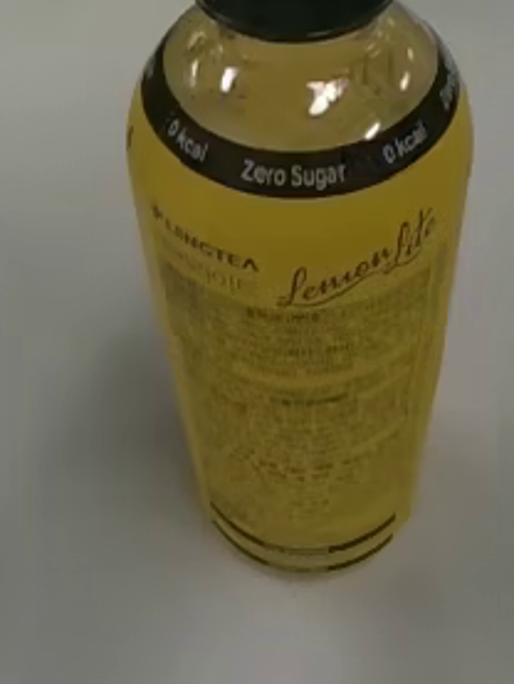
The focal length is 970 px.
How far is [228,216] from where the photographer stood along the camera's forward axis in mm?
155

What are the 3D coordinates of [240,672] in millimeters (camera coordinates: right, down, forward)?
(-4, 86, 274)

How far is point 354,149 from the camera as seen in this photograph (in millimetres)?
148

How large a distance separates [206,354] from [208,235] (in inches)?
1.59

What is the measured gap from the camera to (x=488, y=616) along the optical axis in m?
0.28

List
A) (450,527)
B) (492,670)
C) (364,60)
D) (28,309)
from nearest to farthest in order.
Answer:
(364,60) < (492,670) < (450,527) < (28,309)

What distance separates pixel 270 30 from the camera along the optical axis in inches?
5.35

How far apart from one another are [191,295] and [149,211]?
0.062 feet

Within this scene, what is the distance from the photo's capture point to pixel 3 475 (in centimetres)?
30.8

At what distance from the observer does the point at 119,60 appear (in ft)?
1.33

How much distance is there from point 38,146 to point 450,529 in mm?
214

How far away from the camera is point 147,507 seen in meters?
0.30

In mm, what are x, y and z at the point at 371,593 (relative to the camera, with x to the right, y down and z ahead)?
(32, 69, 283)

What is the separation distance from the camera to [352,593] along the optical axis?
28.4 cm

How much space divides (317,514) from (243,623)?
0.05 meters

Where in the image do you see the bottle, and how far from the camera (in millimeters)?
[302,201], 150 millimeters

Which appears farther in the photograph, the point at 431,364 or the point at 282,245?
the point at 431,364

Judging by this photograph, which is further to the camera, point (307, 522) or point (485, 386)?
point (485, 386)
